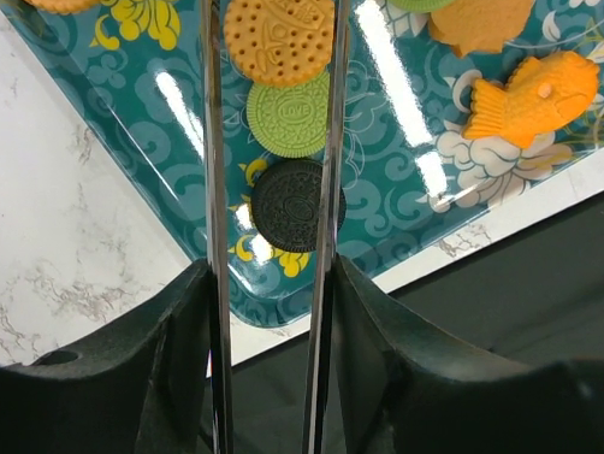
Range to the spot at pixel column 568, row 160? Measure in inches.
9.2 in
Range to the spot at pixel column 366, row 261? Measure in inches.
9.8 in
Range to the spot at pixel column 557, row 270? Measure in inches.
10.6 in
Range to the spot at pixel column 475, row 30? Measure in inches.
7.9 in
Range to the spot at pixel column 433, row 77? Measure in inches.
8.8 in
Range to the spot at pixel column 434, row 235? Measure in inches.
9.4 in
